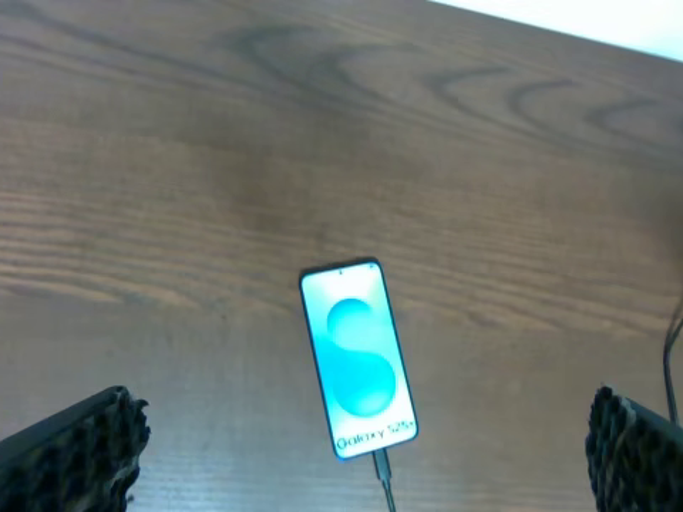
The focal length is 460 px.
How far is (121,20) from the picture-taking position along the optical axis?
1.401 feet

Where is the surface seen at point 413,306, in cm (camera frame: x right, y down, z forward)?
(6.7, 4.7, 42.4)

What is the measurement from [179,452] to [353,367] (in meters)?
0.15

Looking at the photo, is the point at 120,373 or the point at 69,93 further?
the point at 69,93

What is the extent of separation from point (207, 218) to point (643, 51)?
1.831 feet

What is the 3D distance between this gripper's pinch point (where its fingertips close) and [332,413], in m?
0.30

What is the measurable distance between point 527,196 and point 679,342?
230 millimetres

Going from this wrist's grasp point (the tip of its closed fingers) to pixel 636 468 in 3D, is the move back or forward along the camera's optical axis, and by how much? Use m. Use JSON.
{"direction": "back", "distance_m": 0.019}

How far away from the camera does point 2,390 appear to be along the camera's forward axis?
13.82 inches

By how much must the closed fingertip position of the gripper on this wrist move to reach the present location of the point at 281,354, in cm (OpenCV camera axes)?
(-5.5, 4.9, 29.8)

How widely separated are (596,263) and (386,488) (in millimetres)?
311

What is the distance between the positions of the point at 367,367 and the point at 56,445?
0.34 meters

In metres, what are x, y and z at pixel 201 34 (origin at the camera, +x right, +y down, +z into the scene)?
(-0.130, -0.207, 0.439)

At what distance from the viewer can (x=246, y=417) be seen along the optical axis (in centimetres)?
37.8

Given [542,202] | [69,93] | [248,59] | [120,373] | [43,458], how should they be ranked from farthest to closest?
1. [542,202]
2. [248,59]
3. [69,93]
4. [120,373]
5. [43,458]

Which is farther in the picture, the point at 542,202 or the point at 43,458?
the point at 542,202

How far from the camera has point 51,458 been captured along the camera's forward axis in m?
0.07

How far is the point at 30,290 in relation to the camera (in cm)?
36.8

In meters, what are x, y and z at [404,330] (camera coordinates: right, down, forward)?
(0.058, 0.068, 0.418)

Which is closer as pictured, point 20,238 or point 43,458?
point 43,458

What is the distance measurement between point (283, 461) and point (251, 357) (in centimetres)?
8.8

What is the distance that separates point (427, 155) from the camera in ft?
1.50

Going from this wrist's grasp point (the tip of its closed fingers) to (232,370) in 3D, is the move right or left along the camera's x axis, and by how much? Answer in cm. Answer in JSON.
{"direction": "left", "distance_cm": 9.3}

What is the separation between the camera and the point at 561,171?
0.49 metres

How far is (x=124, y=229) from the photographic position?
0.39 metres

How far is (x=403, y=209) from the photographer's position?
1.449 feet

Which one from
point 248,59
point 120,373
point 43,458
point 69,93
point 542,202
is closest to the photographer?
point 43,458
